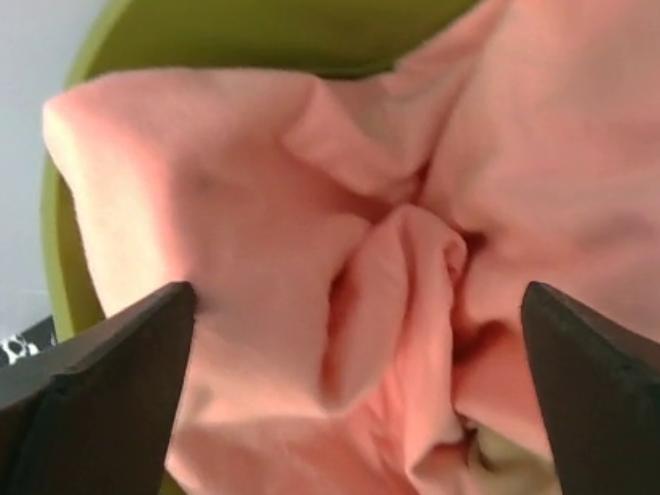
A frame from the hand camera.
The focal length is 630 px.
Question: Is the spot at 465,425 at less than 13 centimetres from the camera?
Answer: No

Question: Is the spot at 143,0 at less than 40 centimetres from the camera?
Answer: Yes

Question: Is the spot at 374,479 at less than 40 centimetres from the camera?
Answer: Yes

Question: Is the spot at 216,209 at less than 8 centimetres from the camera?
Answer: No

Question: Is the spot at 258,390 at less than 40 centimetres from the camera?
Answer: Yes

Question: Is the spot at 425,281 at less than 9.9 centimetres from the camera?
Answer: No

